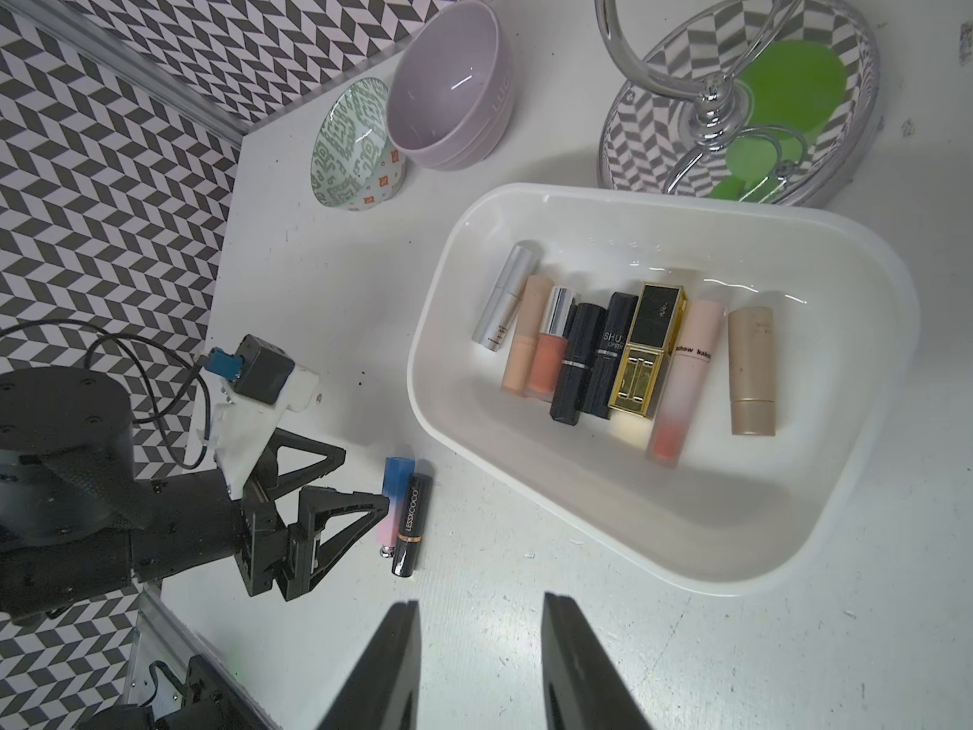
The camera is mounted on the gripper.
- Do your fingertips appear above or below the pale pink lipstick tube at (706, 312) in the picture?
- The fingertips appear below the pale pink lipstick tube at (706, 312) in the picture.
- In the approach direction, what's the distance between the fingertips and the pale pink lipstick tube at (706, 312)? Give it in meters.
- About 0.163 meters along the axis.
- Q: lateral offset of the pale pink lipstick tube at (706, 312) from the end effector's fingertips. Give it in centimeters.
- My estimate is 13.7 centimeters to the right.
